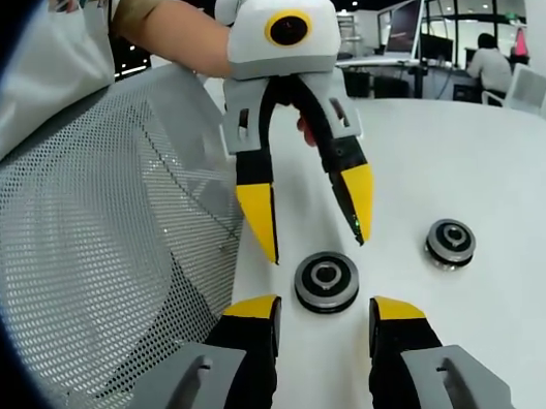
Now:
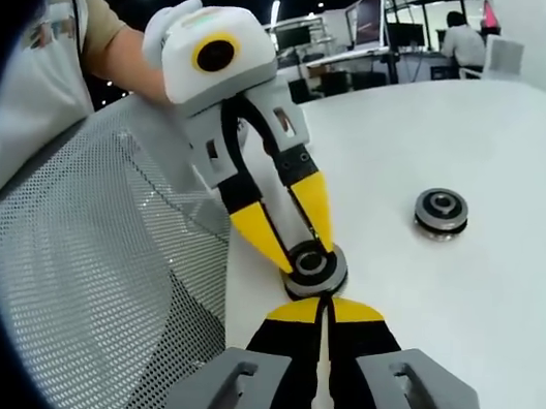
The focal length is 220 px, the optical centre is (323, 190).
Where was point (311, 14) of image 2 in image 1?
[344, 11]
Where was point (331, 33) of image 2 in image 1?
[360, 33]
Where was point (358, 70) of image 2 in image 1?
[382, 75]
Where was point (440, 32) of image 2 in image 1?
[468, 51]
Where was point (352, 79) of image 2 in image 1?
[374, 81]
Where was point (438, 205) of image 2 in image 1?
[450, 236]
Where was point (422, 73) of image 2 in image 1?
[446, 91]
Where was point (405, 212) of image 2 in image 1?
[417, 237]
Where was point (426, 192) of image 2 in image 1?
[440, 222]
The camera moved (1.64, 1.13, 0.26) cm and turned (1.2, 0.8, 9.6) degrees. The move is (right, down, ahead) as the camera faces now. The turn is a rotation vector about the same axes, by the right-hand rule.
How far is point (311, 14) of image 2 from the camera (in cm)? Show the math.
In image 1: (344, 11)
Lens distortion: too large to triangulate
Depth by eye: about 349.4 cm
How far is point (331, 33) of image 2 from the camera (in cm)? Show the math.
In image 1: (360, 33)
Lens distortion: too large to triangulate
Depth by eye: about 364.4 cm
